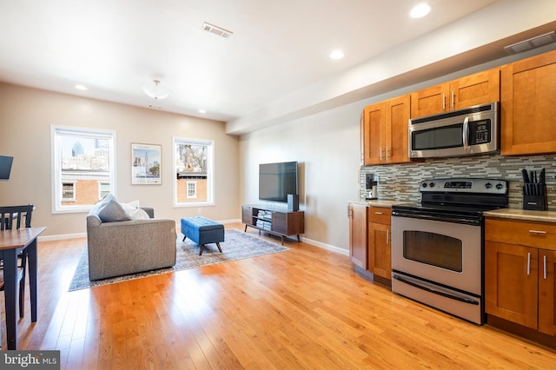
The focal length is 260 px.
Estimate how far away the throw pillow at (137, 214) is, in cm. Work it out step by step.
Endpoints: (126, 210), (150, 218)
True span ≈ 34.2 cm
Apparent span = √((150 − 126)² + (218 − 210)²) = 25 px
Depth = focal length × true span ÷ apparent span = 260 × 34.2 ÷ 25 = 355.7 cm
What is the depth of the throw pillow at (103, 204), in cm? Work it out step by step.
Endpoints: (88, 214), (114, 195)
True span ≈ 43.5 cm
Apparent span = √((114 − 88)² + (214 − 195)²) = 32 px
Depth = focal length × true span ÷ apparent span = 260 × 43.5 ÷ 32 = 353.4 cm
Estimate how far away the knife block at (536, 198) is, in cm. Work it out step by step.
Endpoints: (535, 183), (535, 210)
True span ≈ 23.4 cm
Apparent span = 210 − 183 = 27 px
Depth = focal length × true span ÷ apparent span = 260 × 23.4 ÷ 27 = 225.3 cm
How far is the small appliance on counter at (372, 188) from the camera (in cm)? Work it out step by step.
Endpoints: (371, 173), (371, 199)
True span ≈ 38.8 cm
Apparent span = 199 − 173 = 26 px
Depth = focal length × true span ÷ apparent span = 260 × 38.8 ÷ 26 = 388.0 cm
